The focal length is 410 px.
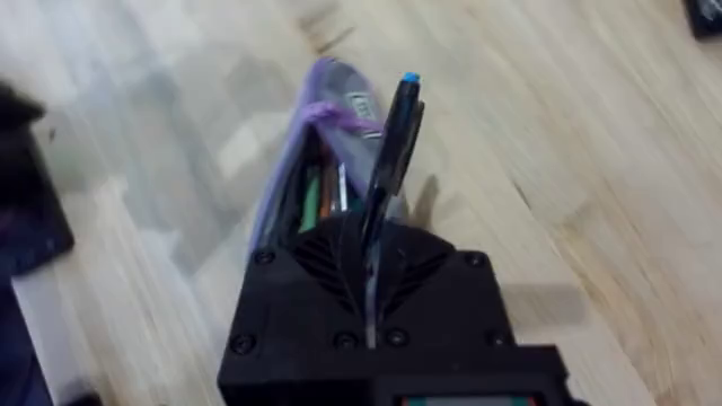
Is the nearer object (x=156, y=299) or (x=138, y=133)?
(x=156, y=299)

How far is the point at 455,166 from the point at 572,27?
169 mm

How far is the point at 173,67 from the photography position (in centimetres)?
41.0

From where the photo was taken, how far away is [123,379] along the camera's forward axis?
1.178 ft

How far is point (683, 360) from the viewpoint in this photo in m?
0.319

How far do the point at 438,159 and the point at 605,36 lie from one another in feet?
0.616

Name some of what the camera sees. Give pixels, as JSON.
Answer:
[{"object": "dark pen", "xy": [388, 152]}]

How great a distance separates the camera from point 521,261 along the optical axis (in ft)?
1.127

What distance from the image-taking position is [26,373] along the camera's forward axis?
370 mm

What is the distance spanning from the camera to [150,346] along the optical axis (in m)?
0.362

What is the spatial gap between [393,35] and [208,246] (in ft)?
0.855

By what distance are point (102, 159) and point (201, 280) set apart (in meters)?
0.158

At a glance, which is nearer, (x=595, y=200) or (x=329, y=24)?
(x=595, y=200)

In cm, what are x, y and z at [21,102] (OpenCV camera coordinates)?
(-16.9, -4.7, 20.3)

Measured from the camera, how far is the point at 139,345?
0.363 m

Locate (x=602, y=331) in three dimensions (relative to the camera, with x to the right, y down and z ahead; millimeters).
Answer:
(189, 107, 328)

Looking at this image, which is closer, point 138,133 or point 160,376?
point 160,376

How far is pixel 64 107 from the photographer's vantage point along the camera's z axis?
414mm
